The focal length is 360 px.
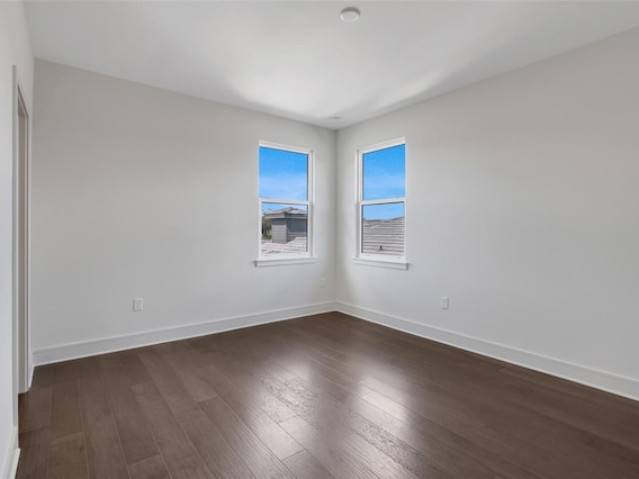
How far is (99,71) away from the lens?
331 cm

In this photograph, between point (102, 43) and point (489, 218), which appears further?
point (489, 218)

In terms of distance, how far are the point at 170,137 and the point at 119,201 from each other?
32.9 inches

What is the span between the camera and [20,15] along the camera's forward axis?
224 cm

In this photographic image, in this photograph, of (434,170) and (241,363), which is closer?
(241,363)

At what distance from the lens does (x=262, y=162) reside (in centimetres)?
455

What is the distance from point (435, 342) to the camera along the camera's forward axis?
376cm

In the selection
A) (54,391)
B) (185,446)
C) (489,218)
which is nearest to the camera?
(185,446)

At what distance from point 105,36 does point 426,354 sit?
380cm

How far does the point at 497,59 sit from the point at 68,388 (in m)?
4.27

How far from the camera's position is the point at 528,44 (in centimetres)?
270

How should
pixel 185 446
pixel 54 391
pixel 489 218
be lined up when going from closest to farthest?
pixel 185 446, pixel 54 391, pixel 489 218

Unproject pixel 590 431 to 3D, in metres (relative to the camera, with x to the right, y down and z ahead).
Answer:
(1.63, 1.15, 2.10)

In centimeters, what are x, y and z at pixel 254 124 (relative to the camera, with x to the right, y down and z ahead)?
(-79, -141, 436)

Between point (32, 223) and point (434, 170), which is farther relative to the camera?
point (434, 170)

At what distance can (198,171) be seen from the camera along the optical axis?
3.93 m

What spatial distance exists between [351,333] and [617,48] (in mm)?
3442

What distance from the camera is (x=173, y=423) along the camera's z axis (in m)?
2.22

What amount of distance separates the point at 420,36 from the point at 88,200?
3.17 m

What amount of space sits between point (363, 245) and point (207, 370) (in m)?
2.62

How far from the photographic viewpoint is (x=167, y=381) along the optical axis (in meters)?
2.81

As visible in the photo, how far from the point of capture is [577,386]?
2693mm

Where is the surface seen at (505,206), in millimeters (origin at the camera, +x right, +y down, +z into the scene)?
(1713, -305, 3223)
